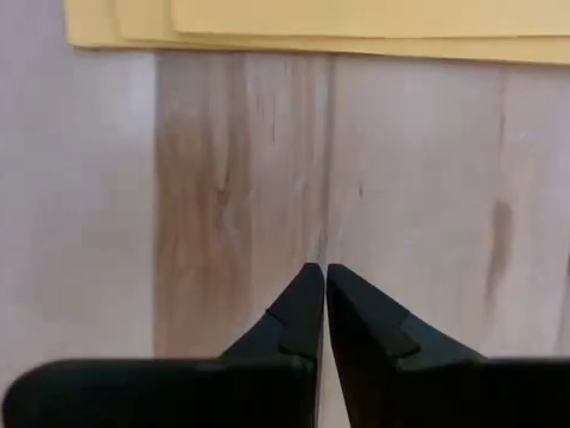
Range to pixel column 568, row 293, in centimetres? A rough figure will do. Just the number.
17
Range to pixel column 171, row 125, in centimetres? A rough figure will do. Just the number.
12
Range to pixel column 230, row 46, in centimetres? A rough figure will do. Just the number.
12
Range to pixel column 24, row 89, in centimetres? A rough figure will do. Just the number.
11
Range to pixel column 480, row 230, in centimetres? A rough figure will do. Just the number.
16
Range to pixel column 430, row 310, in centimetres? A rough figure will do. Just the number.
16
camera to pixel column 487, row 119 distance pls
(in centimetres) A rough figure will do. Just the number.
15
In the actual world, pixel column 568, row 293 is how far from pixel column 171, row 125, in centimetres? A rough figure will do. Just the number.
19
